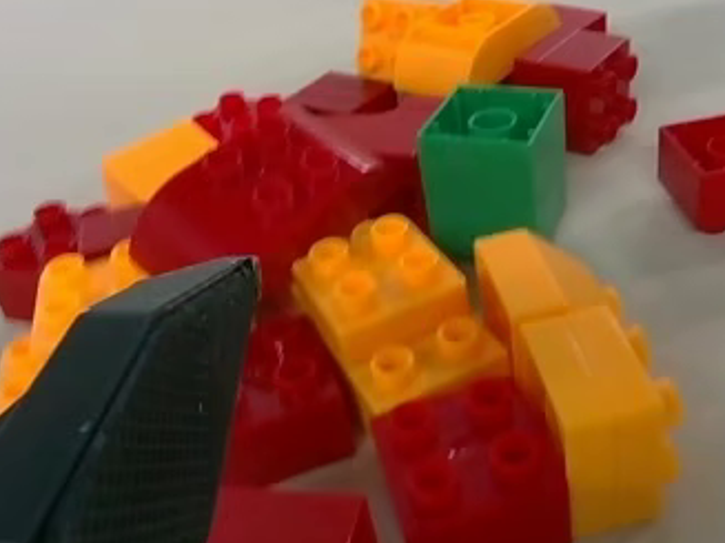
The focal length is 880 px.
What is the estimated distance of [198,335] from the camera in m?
0.086

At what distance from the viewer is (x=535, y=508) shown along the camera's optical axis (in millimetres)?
157

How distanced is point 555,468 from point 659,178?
0.129 metres

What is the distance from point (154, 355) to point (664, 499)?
12.9 cm

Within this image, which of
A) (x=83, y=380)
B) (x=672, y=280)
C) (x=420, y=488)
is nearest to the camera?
(x=83, y=380)

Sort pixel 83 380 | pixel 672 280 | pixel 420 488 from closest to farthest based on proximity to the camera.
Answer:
pixel 83 380 < pixel 420 488 < pixel 672 280

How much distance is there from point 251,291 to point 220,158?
12.2 centimetres

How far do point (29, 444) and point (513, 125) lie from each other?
179 millimetres

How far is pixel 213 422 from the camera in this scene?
91 millimetres

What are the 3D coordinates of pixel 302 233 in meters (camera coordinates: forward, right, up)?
(0.206, -0.013, 0.009)

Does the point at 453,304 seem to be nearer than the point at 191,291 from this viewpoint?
No

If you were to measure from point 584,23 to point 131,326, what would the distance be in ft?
0.808

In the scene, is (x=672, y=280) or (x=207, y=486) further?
(x=672, y=280)

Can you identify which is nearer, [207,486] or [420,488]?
[207,486]

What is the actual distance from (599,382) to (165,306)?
100 mm

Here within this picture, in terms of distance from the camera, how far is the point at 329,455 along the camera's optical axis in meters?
0.192

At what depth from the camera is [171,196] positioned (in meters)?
0.214

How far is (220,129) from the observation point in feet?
0.882

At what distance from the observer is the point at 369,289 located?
191 mm

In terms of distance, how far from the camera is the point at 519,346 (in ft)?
0.574

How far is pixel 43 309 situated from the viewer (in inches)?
8.18

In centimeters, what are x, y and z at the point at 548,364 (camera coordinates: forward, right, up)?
(16.5, 3.5, -1.8)

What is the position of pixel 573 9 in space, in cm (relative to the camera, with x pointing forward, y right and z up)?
(29.9, 7.4, 9.3)
